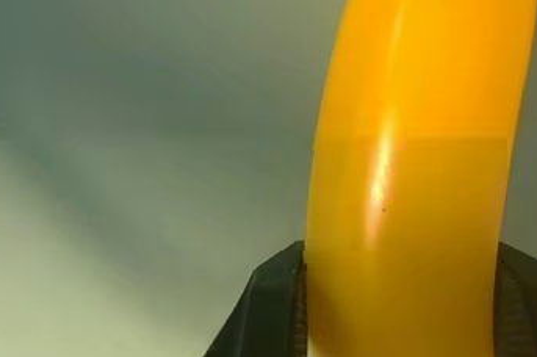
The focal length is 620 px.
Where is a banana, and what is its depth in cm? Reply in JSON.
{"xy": [431, 54], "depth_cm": 10.0}
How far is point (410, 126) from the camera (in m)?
0.101
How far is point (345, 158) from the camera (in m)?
0.107
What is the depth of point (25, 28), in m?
0.124
